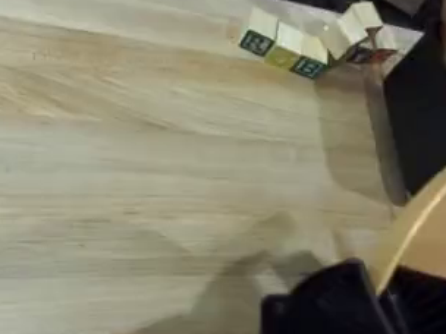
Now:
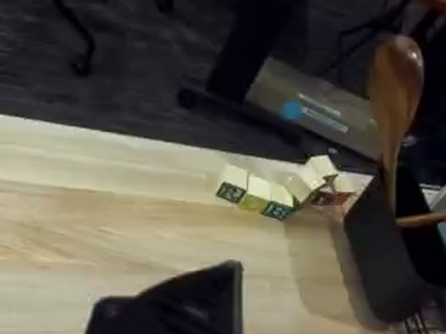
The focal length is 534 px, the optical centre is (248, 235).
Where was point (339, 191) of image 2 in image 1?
[380, 47]
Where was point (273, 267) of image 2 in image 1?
[300, 133]
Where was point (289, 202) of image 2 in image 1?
[323, 58]
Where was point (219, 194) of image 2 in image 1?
[243, 44]
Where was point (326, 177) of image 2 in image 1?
[369, 30]
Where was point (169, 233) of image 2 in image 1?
[185, 89]
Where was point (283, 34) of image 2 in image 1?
out of view
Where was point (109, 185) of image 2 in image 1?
[115, 27]
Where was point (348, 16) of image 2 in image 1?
out of view
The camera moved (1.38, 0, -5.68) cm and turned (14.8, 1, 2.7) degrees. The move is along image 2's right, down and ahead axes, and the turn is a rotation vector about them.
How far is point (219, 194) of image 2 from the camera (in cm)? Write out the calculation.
Same point in image 1: (243, 44)
Lens distortion: small
Corrected for the turn = (243, 44) rotated by (-14.8, -1, -2.7) degrees = (229, 190)
Disparity in x = 229 - 219 = 10 px
Pixels from centre = 229 - 248 = -19 px
Depth = (focal length · move right - pixels from centre · move ahead) / disparity = (534 · 1.38 - (-19) · (-5.68)) / 10 = (736.92 - 107.92) / 10 = 629 / 10 = 62.9 cm
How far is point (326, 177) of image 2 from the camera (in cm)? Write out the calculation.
Same point in image 1: (369, 30)
Lens distortion: small
Corrected for the turn = (369, 30) rotated by (-14.8, -1, -2.7) degrees = (346, 173)
Disparity in x = 346 - 326 = 20 px
Pixels from centre = 346 - 248 = 98 px
Depth = (focal length · move right - pixels from centre · move ahead) / disparity = (534 · 1.38 - 98 · (-5.68)) / 20 = (736.92 - (-556.64)) / 20 = 1293.56 / 20 = 64.7 cm
